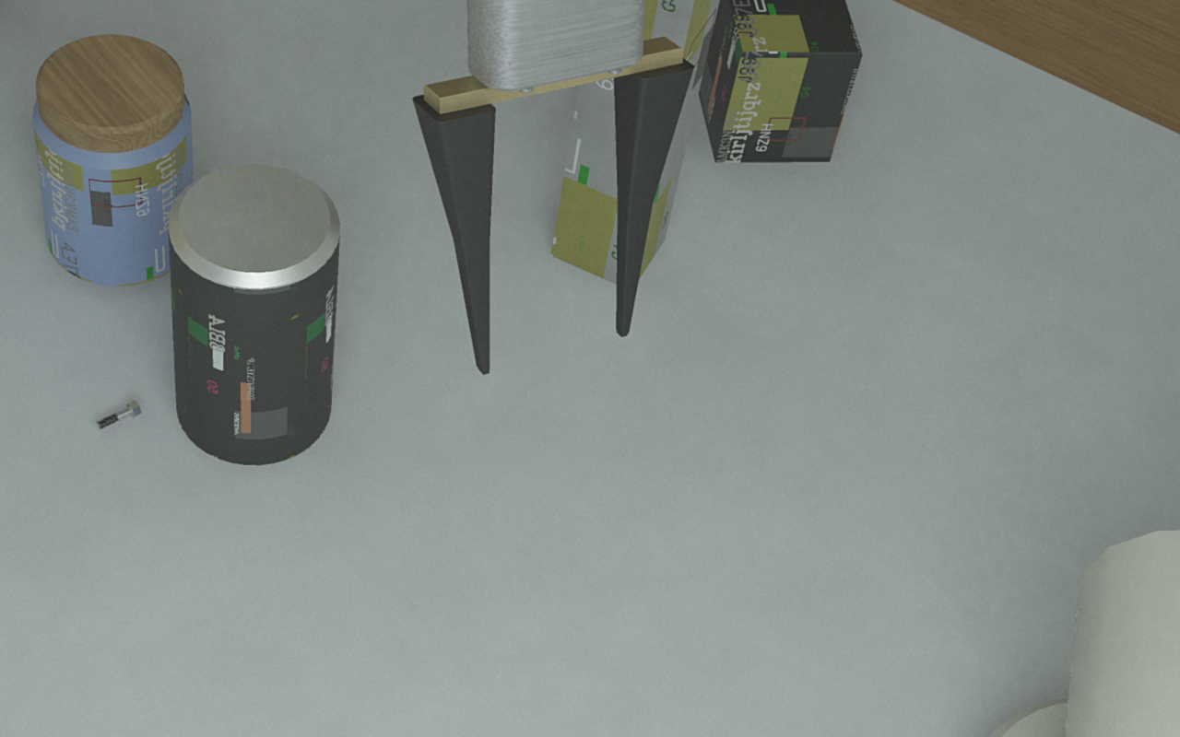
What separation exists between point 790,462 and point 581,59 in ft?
0.922

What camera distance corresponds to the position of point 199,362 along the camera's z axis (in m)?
0.820

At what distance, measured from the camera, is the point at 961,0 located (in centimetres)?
247.9

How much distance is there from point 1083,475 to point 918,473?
0.077 meters

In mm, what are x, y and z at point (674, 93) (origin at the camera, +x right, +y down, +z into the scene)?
(29, -96, 716)

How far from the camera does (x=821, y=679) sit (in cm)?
83.8

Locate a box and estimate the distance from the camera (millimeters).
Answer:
(778, 79), 982 millimeters

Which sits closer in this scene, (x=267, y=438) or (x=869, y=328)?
(x=267, y=438)

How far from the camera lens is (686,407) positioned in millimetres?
920

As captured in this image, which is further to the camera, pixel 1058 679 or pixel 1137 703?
pixel 1058 679

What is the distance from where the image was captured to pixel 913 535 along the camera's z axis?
2.922 feet

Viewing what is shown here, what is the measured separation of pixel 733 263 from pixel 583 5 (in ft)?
1.052

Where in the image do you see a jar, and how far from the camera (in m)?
(112,156), 0.858 m

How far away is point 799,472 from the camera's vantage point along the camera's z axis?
905 mm

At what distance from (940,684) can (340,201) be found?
1.181 feet

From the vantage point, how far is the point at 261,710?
796 mm

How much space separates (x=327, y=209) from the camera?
0.802 m

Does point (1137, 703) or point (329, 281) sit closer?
point (1137, 703)

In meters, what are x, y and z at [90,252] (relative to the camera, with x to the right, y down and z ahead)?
(-0.219, -0.051, 0.899)
